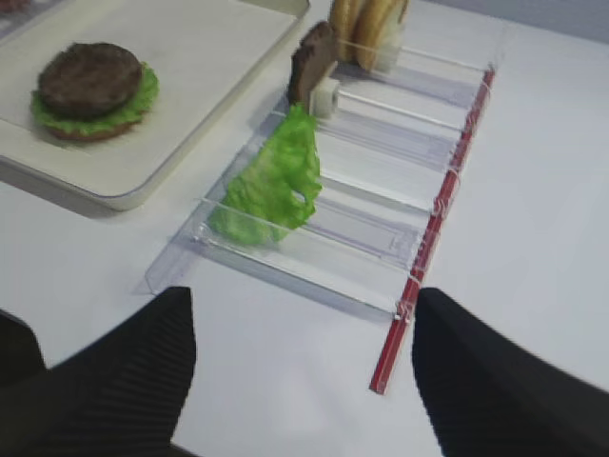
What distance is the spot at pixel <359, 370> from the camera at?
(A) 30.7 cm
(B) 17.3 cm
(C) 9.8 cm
A

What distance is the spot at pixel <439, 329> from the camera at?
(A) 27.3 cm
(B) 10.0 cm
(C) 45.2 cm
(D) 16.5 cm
B

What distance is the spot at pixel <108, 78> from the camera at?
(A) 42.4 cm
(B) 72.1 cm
A

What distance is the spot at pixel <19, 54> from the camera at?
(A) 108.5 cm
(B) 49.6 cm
B

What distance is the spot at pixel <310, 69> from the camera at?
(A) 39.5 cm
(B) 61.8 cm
A

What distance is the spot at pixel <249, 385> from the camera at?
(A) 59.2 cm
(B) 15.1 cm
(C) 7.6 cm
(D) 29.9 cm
D

